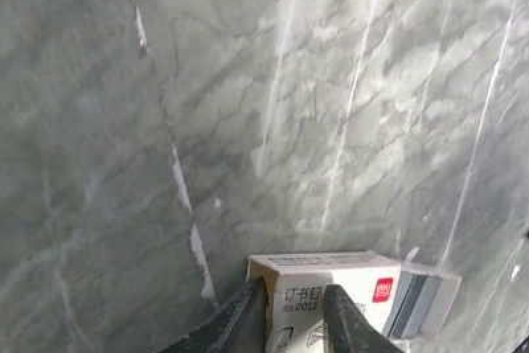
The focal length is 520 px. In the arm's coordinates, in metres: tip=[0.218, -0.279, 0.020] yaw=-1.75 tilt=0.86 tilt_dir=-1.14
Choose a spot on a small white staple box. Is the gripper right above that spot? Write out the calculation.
Small white staple box: at (349, 275)
Spot straight below the gripper: (293, 293)
Gap right in the picture ≈ 0.017 m
Gap up in the picture ≈ 0.002 m
Picture right, in the arm's axes = (cos(yaw), sin(yaw)) = (cos(-1.75), sin(-1.75)) = (-0.178, -0.984)
Picture up, in the arm's axes = (-sin(yaw), cos(yaw)) = (0.984, -0.178)
Move = gap right × picture right + gap up × picture up = 0.017 × (-0.178, -0.984) + 0.002 × (0.984, -0.178) = (-0.001, -0.017) m
New position = tip + move = (0.218, -0.279) + (-0.001, -0.017) = (0.217, -0.296) m
Distance to move = √((-0.001)² + (-0.017)²) = 0.017 m
Lined up (within 0.02 m)? 0.017 < 0.02, so yes
